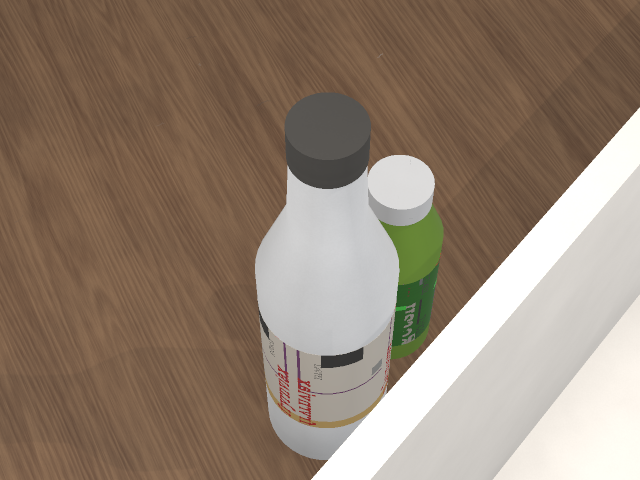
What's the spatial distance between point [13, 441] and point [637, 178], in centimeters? 34 cm
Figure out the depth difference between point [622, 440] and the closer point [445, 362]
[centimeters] 22 cm
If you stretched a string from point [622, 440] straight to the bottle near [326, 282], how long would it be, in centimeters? 22 cm
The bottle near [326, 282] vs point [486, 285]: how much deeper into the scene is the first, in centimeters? 7 cm
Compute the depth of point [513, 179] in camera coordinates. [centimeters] 67 cm
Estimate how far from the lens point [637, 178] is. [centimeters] 41 cm
